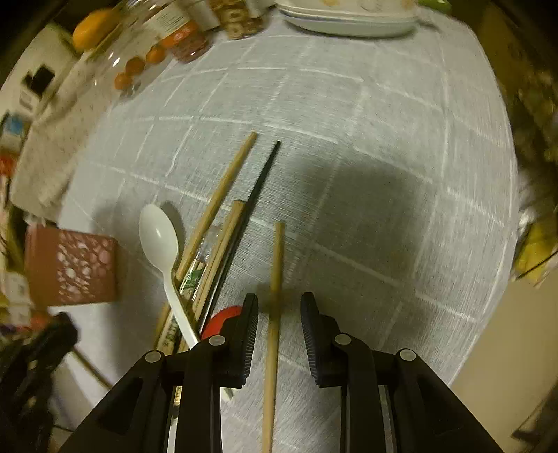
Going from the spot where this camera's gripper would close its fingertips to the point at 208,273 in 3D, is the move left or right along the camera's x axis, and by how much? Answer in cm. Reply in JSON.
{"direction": "left", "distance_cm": 5.0}

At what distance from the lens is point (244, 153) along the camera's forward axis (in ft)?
0.481

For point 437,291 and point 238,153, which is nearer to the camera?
point 437,291

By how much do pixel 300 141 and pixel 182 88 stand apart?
17.8 centimetres

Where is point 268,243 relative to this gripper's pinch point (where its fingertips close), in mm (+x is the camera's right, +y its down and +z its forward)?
(-8, -37, 6)

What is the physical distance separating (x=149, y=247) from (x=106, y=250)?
6.6 cm

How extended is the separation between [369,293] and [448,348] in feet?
0.237

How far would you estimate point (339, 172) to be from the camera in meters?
0.128

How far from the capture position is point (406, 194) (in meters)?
0.115

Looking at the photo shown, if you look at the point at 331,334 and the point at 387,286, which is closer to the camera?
the point at 331,334

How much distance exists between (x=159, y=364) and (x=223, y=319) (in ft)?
0.232

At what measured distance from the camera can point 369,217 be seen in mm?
121

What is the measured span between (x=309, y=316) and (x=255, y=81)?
0.198 meters

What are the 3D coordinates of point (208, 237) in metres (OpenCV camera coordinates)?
(-0.051, -0.005, 0.148)

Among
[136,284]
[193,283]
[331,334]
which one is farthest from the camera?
[136,284]

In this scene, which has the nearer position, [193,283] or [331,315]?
[331,315]

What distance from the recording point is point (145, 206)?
0.522ft

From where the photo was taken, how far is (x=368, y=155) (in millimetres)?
124

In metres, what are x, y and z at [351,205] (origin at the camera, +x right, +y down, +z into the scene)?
(0.043, -0.024, 0.124)

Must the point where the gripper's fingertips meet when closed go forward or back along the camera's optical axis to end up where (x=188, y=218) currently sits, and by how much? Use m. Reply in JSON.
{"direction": "forward", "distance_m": 0.025}

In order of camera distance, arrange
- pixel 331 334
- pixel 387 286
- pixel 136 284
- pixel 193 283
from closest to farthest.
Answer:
pixel 331 334 → pixel 387 286 → pixel 193 283 → pixel 136 284

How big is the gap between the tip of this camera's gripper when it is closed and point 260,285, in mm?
18

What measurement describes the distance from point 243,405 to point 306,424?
49 mm

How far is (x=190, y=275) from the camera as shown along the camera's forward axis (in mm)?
143

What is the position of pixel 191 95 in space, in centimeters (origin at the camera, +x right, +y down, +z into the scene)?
(-9.6, -16.2, 17.6)

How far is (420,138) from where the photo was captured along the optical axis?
11.4 cm

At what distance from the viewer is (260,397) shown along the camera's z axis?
12.4cm
